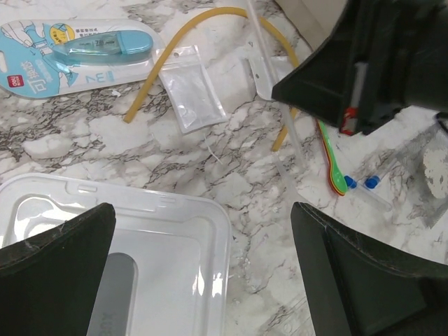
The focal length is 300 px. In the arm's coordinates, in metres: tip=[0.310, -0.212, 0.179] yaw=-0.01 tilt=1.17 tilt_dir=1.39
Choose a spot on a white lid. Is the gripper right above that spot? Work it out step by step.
White lid: at (171, 234)
Going straight down, the gripper lands at: (152, 230)
Error right in the picture: about 0.018 m
Error up in the picture: about -0.003 m
Picture right, in the arm's axes = (cos(yaw), sin(yaw)) = (cos(-0.01), sin(-0.01)) = (1.000, -0.010)
Picture up, in the arm's axes = (-sin(yaw), cos(yaw)) = (0.010, 1.000)
Move = error right * picture right + error up * picture up = 0.018 * (1.000, -0.010) + (-0.003) * (0.010, 1.000) = (0.018, -0.003) m
New position = tip + move = (0.310, -0.212) + (0.018, -0.003) = (0.328, -0.215) m
Distance to move = sqrt(0.018^2 + (-0.003)^2) = 0.018 m
Lined up (within 0.02 m)? 0.018 < 0.02, so yes
